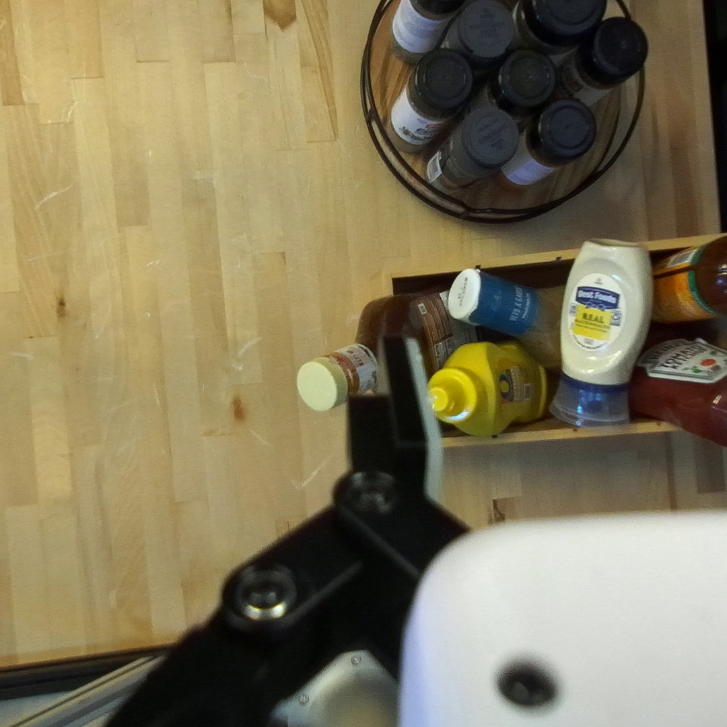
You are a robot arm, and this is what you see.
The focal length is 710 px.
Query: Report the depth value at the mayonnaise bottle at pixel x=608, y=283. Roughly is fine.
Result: I'd say 51cm.
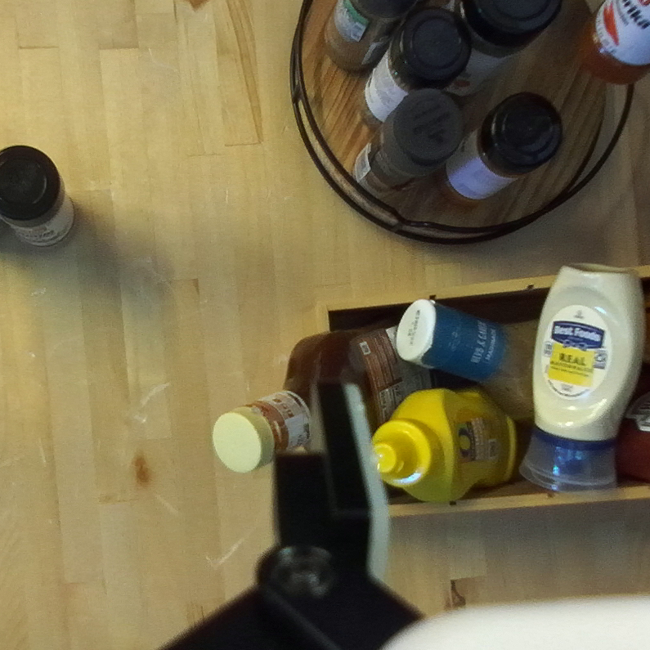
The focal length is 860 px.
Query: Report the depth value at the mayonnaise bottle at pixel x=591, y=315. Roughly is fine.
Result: I'd say 51cm.
